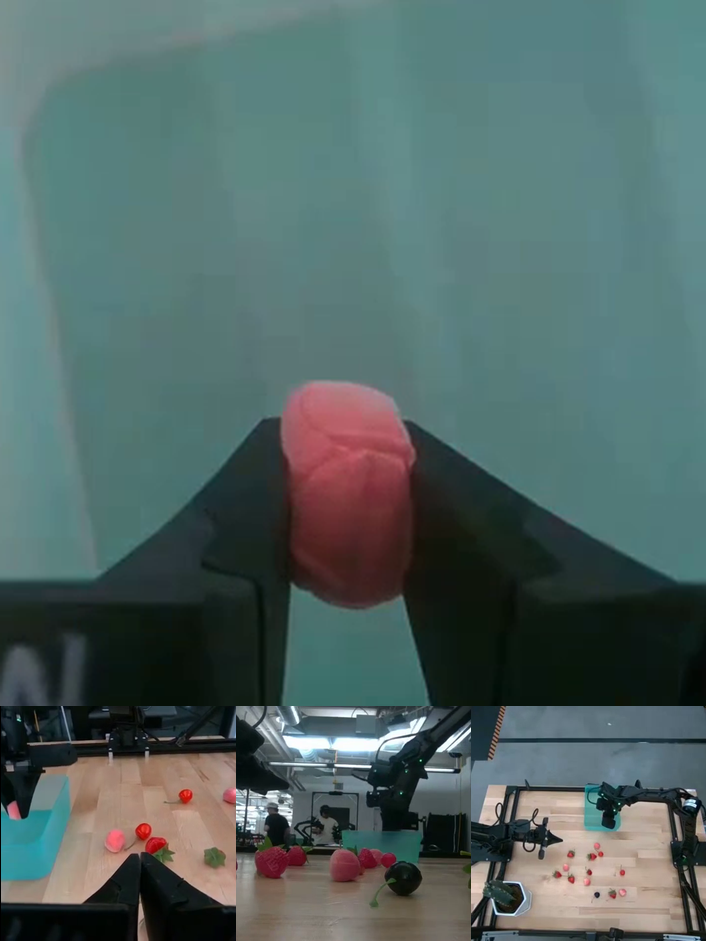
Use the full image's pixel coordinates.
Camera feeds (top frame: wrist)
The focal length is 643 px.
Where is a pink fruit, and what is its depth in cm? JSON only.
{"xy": [347, 491], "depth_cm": 8.6}
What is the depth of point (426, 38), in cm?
14.4
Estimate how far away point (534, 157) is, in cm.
14.3
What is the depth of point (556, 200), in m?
0.143
